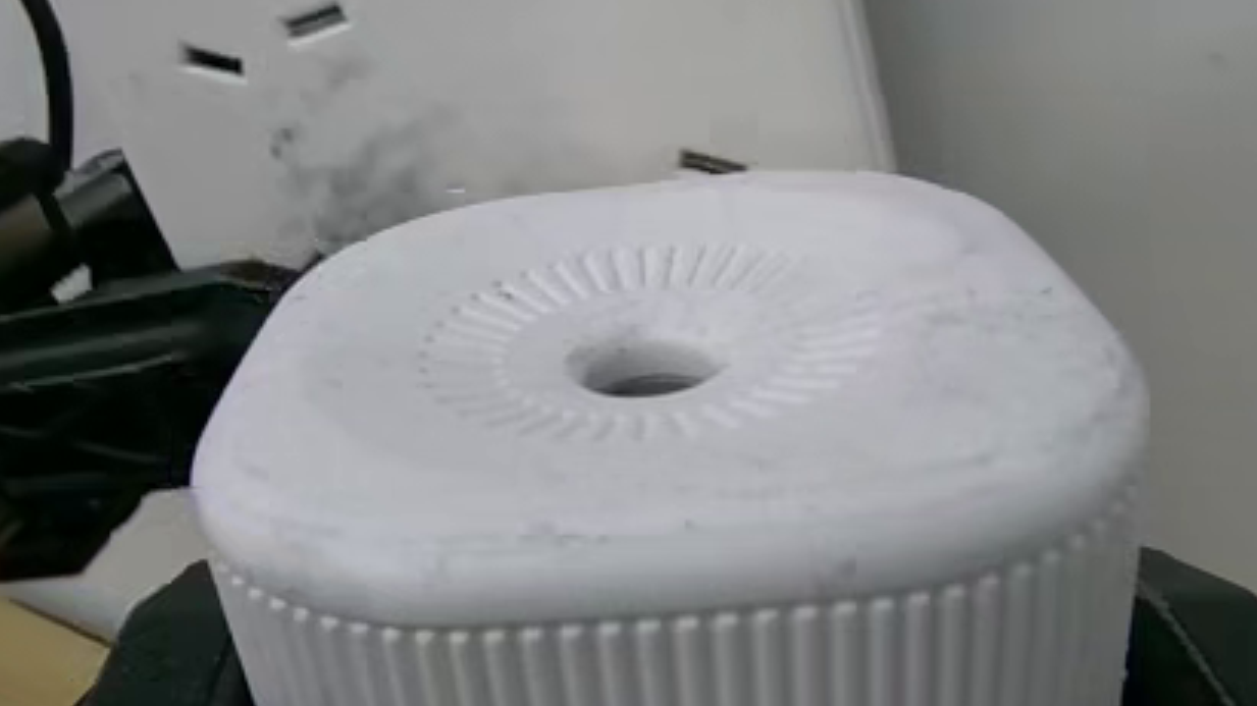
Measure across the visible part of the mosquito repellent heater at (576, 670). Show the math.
Actual span ≈ 5.1 cm
Edges: (246, 670), (1123, 670)
Span in the image = 1123 - 246 = 877 px
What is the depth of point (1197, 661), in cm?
7.1
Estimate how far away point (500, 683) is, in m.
0.06
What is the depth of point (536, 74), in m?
0.14
